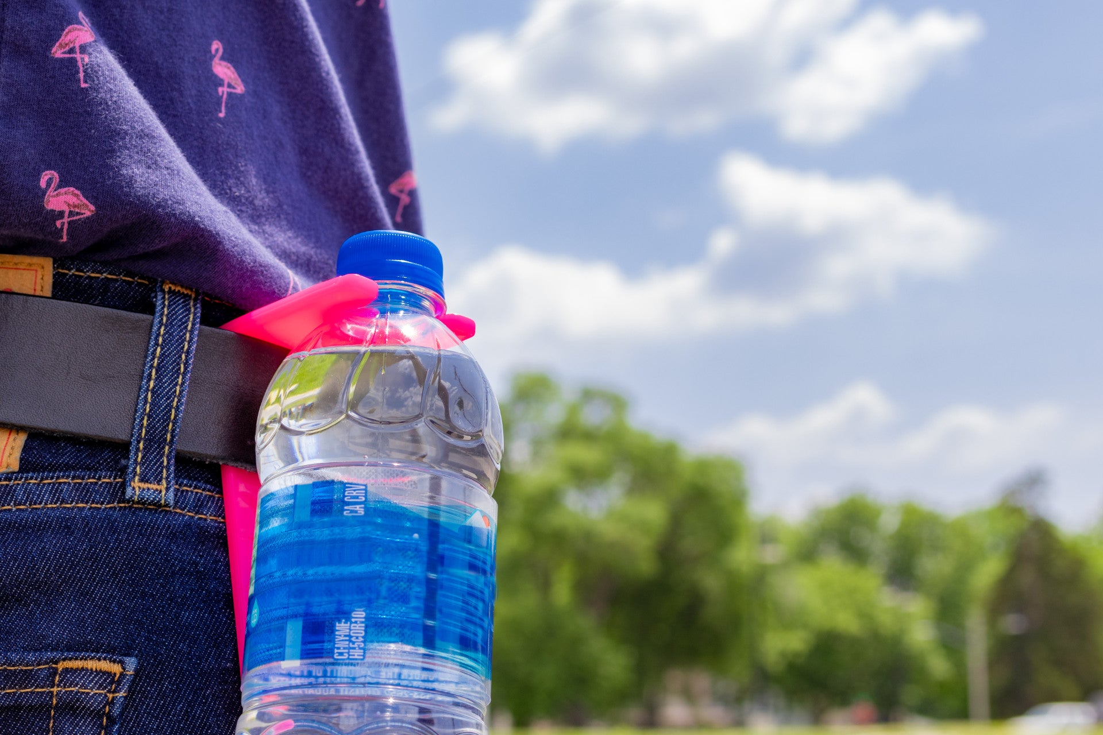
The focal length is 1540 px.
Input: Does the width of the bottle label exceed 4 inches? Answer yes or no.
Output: No
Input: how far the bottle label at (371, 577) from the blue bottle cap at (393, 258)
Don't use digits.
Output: Four inches
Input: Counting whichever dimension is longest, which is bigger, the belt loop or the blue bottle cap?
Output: The belt loop
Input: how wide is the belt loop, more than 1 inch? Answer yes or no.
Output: No
